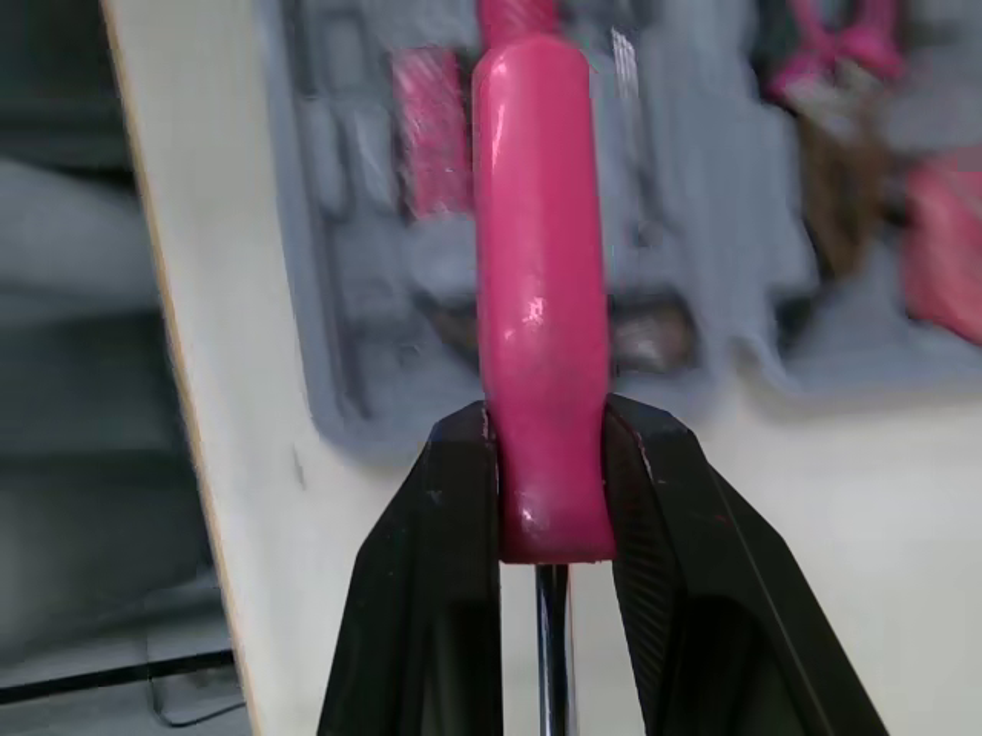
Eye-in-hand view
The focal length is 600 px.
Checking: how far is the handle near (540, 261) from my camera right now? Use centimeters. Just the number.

8.9

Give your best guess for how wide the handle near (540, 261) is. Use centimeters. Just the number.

2.0

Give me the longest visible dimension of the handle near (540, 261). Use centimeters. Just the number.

8.0

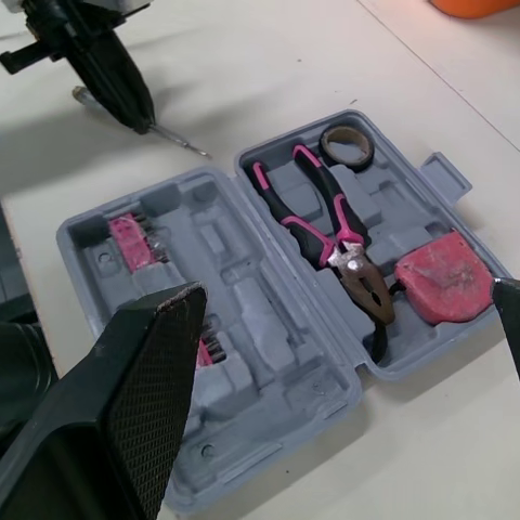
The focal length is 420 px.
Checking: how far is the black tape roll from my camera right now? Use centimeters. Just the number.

34.6

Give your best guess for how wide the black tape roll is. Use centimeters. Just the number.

4.4

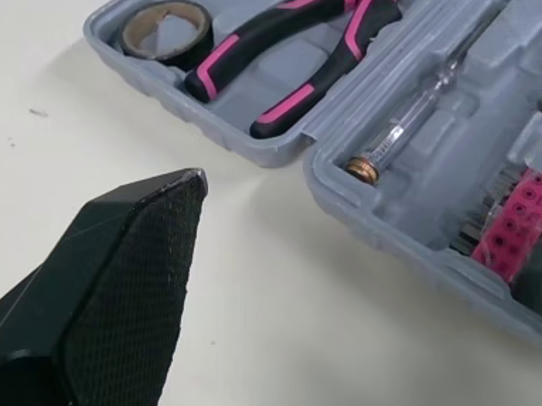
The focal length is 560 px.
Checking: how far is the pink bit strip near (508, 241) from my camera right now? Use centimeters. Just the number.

19.6

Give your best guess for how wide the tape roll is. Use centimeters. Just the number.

4.3

